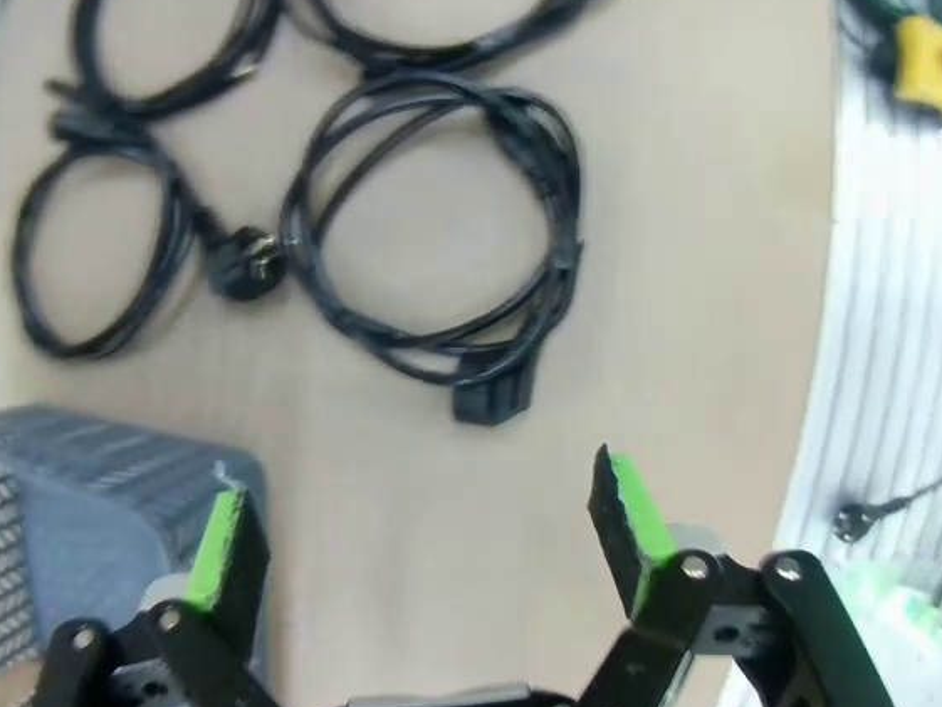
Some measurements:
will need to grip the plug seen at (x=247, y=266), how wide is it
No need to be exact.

0.04 metres

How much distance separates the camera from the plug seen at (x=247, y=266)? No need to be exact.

0.30 metres

